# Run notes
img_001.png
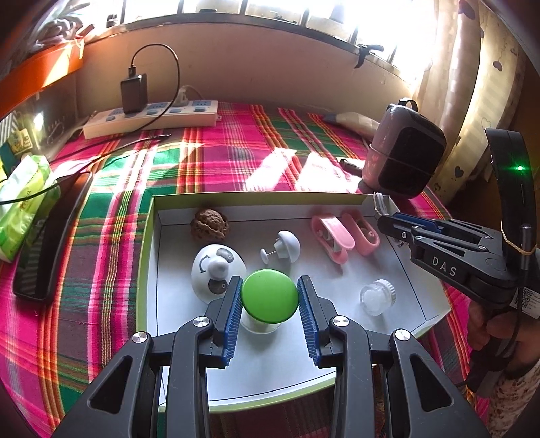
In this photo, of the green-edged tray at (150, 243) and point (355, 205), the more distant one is point (355, 205).
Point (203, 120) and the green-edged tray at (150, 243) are 24.2 centimeters apart.
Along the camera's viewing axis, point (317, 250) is 18.3 centimeters out.
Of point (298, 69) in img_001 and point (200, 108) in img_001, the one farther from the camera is point (298, 69) in img_001.
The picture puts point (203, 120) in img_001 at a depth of 28.5 centimeters.
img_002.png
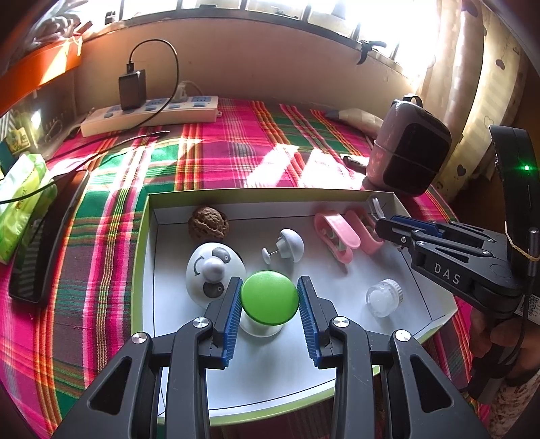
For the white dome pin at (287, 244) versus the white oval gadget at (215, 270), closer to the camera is the white oval gadget.
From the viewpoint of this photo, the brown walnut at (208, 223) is 13.8 centimeters away.
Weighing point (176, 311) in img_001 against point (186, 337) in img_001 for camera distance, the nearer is point (186, 337) in img_001.
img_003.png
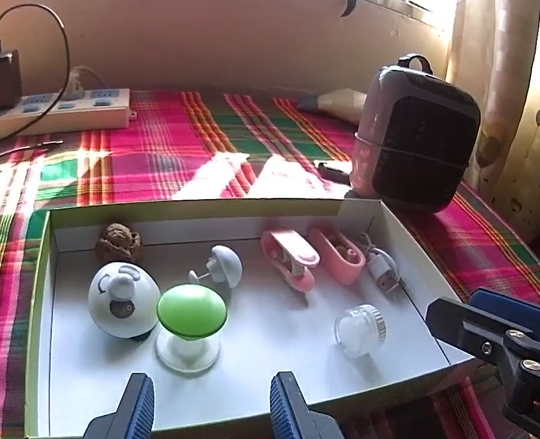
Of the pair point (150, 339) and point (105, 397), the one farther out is point (150, 339).
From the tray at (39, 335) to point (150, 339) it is 6.0 centimeters.
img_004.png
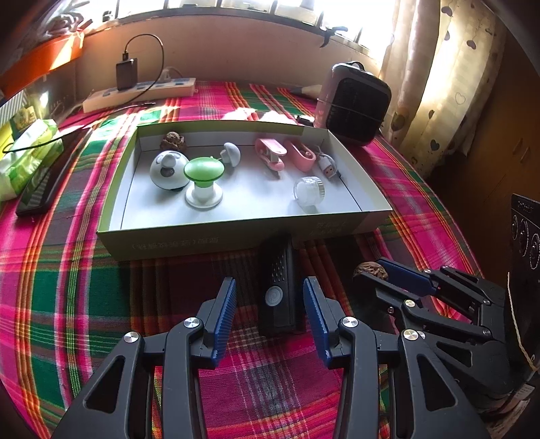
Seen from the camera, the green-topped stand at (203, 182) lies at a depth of 14.8 centimeters.
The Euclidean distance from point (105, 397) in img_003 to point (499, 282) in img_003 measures 34.2 centimeters.
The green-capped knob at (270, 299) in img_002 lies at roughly 10.6 centimeters from the camera.
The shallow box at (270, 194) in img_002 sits 16.2 centimeters from the camera.
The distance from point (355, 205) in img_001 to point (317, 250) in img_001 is 6.9 centimeters.
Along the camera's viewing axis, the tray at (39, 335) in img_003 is 14.4 centimeters out.
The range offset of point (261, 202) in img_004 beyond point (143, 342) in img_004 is 12.4 centimeters.
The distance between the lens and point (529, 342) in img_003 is 10.9 centimeters.
